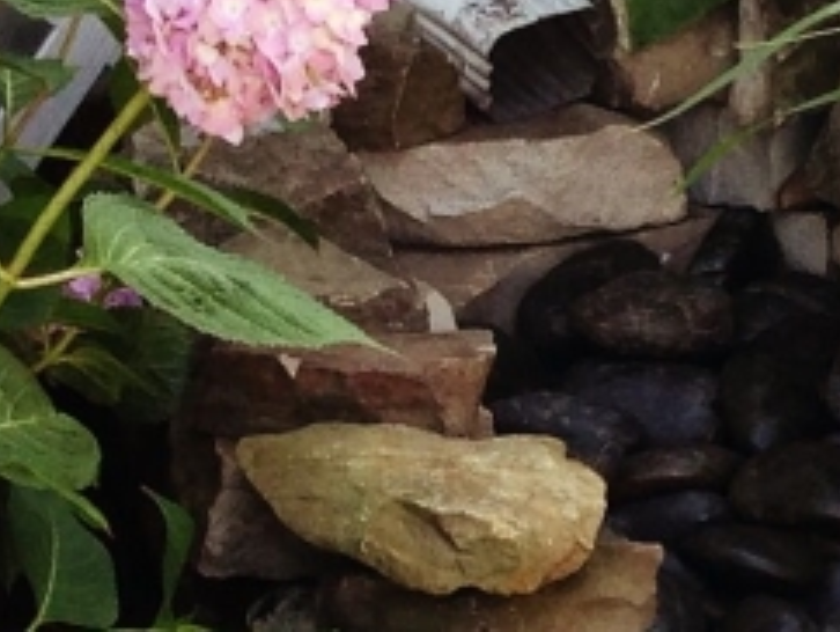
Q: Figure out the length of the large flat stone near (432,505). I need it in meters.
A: Approx. 0.15m
